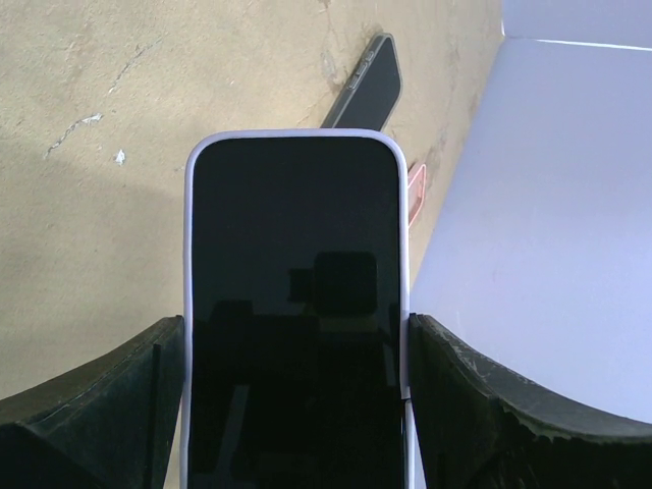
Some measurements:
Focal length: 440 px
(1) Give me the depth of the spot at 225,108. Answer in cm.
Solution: about 24.9 cm
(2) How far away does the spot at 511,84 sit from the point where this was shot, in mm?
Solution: about 789 mm
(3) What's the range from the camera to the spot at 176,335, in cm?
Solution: about 12.1 cm
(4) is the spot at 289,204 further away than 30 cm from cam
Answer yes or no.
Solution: no
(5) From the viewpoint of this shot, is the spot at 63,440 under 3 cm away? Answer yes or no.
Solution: no
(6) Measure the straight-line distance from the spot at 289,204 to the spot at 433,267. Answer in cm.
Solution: about 66.9 cm
